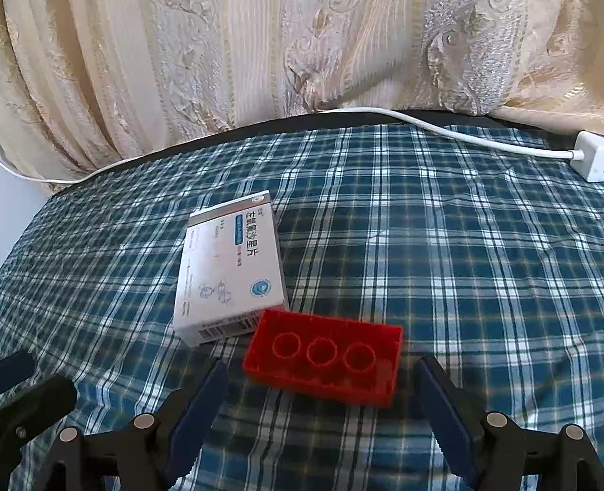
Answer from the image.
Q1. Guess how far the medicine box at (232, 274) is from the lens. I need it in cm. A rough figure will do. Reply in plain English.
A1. About 16 cm.

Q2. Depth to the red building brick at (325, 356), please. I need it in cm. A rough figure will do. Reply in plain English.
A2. Its depth is about 12 cm.

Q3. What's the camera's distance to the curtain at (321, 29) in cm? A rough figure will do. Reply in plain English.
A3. About 26 cm from the camera.

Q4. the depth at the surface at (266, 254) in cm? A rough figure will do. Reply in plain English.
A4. It's about 16 cm away.

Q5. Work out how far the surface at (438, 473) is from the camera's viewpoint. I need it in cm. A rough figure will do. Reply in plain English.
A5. 8 cm or so.

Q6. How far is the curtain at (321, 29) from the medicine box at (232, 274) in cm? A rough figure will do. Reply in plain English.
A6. Straight line: 27 cm.

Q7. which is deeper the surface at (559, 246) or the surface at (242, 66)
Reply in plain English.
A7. The surface at (242, 66) is further.

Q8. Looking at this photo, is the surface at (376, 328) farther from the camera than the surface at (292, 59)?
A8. No

